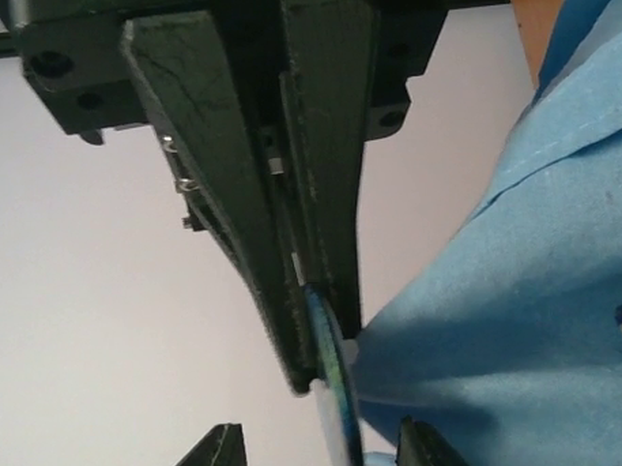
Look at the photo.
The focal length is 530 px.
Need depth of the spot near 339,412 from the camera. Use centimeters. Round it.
9 cm

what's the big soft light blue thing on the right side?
It's a piece of folded fabric.

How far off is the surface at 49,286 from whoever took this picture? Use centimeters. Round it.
69 cm

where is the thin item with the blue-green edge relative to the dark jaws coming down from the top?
It's between the tips of the two jaws.

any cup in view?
No, no cup.

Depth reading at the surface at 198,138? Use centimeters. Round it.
10 cm

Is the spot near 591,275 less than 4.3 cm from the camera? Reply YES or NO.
NO

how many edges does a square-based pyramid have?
8 edges

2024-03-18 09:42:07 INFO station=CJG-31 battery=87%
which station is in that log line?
CJG-31

